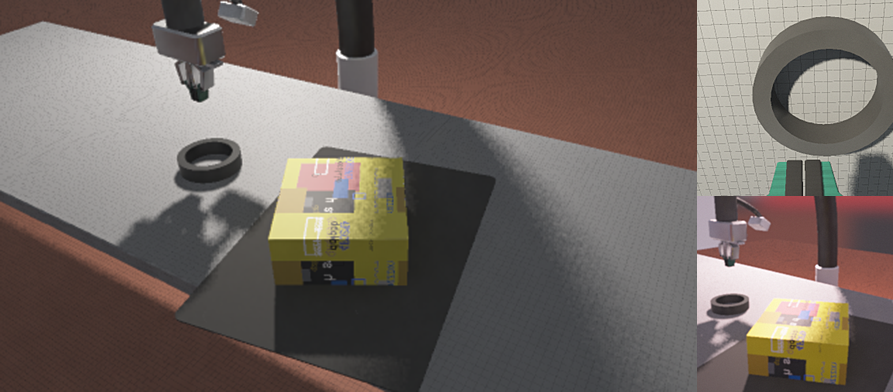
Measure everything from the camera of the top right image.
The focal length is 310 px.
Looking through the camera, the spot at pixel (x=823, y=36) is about 0.183 m away.
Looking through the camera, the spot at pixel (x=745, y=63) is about 0.221 m away.
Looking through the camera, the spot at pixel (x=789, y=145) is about 0.229 m away.
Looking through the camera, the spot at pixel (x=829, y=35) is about 0.182 m away.
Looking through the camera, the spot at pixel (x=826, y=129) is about 0.242 m away.
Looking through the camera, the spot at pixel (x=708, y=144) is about 0.263 m away.
